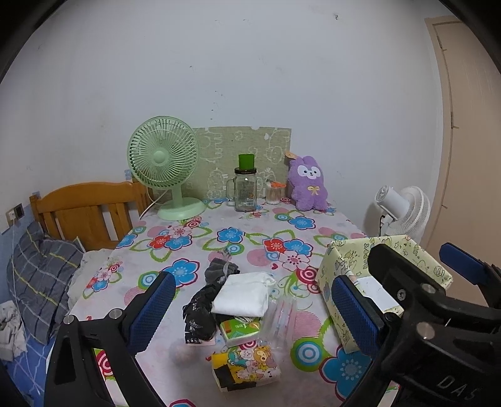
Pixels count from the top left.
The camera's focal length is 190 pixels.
[request] More than 10 cm wide: is that true of the white cloth at (242, 296)? Answer in JSON.
[reply] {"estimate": false}
[request] Which lies at a shorter distance from the camera: the white cloth at (242, 296) or the purple plush toy? Answer in JSON.
[reply] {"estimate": "white cloth"}
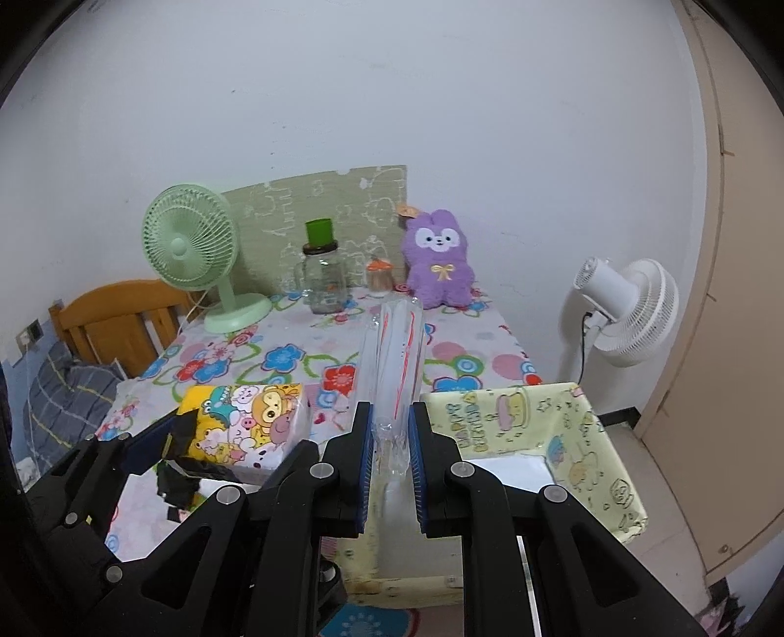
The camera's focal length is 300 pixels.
[request] Which lies at a shorter distance from the camera: the purple plush or the green fan at (189, 231)? Answer in JSON.
[reply] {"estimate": "green fan"}
